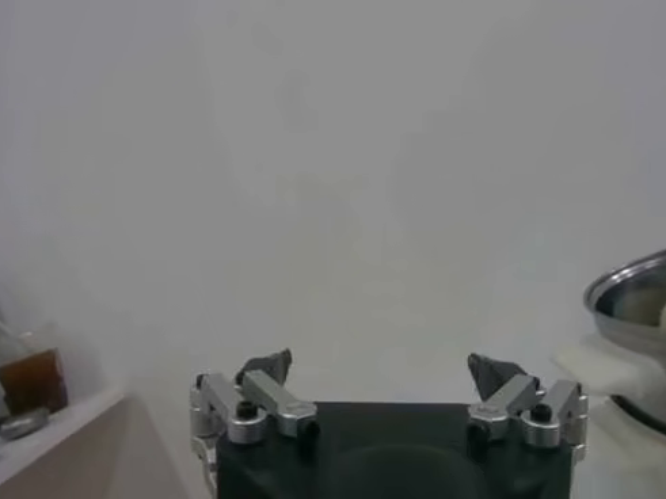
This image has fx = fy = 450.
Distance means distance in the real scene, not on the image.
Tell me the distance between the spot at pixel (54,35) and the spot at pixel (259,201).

It's about 38.1 cm.

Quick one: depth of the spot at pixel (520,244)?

About 62.0 cm from the camera.

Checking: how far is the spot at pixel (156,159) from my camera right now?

It's about 66.6 cm away.

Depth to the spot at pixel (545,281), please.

62.0 cm, roughly.

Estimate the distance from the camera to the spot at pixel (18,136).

It's 68.5 cm away.

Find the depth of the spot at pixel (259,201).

65.5 cm, roughly.

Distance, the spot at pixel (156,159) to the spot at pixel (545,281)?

It's about 59.0 cm.

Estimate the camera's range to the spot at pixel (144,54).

65.8 cm, roughly.

